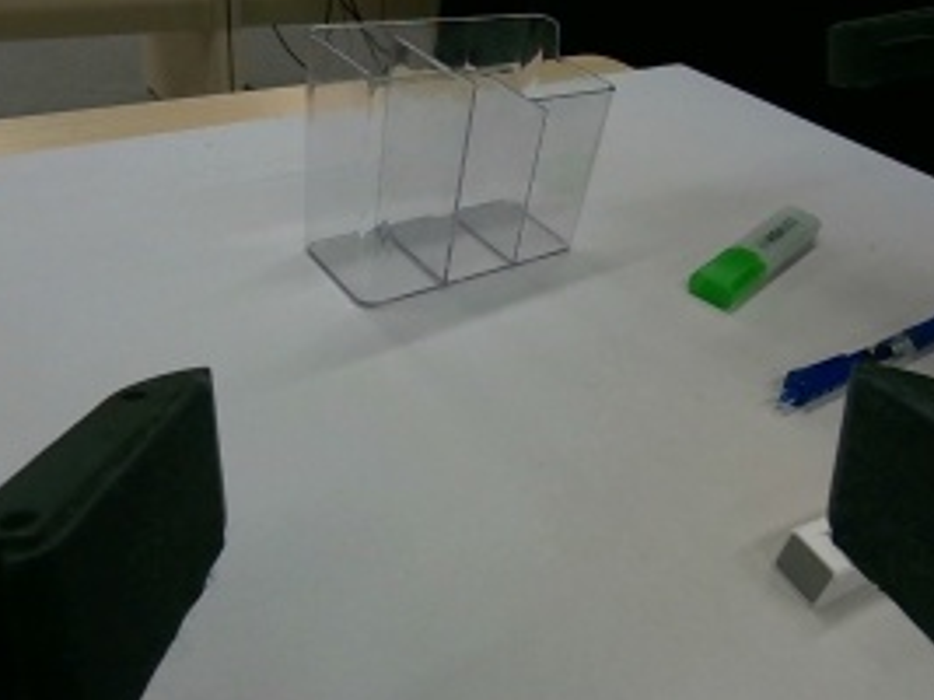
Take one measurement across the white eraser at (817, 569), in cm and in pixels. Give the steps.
Real size ≈ 2.1 cm
Edges: (795, 533), (833, 595)
Size in the image = √((833 - 795)² + (595 - 533)²) = 73 px
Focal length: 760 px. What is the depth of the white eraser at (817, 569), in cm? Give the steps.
Distance from the camera = focal length × real size / size in the image = 760 × 2.1 / 73 = 21.9 cm
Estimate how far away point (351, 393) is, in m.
0.286
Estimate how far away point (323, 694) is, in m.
0.195
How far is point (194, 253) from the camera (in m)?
0.345
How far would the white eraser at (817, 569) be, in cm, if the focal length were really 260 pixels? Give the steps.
Distance from the camera = focal length × real size / size in the image = 260 × 2.1 / 73 = 7.5 cm
